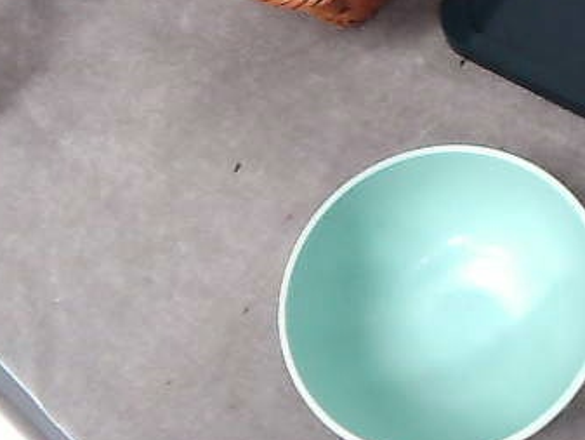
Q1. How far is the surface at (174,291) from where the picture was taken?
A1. Approximately 38.8 centimetres.

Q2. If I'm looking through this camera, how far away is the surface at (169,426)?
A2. Approximately 35.9 centimetres.

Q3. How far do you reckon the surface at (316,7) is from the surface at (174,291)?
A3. Approximately 15.3 centimetres.

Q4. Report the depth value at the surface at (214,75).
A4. Approximately 43.5 centimetres.

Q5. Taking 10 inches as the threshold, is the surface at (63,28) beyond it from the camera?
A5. Yes.

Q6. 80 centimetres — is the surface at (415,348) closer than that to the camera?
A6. Yes.

